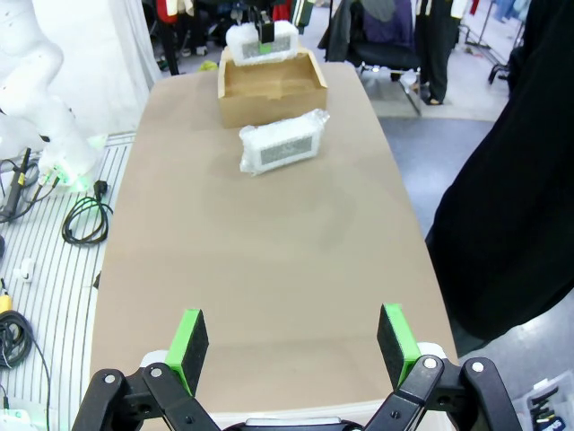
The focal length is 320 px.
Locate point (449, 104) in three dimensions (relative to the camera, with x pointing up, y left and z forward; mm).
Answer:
(946, -1315, 2301)

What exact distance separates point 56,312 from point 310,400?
2.019 feet

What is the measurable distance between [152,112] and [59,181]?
35.6 centimetres

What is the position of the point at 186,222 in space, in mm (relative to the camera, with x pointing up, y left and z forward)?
(0, 187, 593)

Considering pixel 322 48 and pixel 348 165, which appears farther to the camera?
pixel 322 48

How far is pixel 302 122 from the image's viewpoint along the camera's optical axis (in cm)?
62.6

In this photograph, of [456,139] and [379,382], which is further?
[456,139]

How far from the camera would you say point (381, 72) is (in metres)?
2.516

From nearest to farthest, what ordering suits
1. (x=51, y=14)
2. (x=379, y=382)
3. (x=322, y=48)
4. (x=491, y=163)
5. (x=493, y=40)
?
(x=379, y=382) → (x=491, y=163) → (x=51, y=14) → (x=322, y=48) → (x=493, y=40)

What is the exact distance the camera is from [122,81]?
166.2 cm

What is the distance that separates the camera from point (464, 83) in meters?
2.511

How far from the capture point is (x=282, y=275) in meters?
0.533

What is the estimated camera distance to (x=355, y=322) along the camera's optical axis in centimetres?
48.6

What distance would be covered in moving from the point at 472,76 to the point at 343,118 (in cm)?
274.5

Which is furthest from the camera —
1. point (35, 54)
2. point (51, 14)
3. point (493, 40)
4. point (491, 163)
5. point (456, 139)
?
point (493, 40)

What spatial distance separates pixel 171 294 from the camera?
51.3 centimetres

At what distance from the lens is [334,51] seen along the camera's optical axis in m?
2.050

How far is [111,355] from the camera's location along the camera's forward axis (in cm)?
45.0

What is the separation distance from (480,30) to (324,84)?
3.954 m

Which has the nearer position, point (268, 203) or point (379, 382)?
point (379, 382)

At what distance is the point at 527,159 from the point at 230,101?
0.588 m

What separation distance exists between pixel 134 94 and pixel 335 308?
186.6 cm

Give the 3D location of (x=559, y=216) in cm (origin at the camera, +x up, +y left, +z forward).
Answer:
(0.7, -38.2, 34.4)
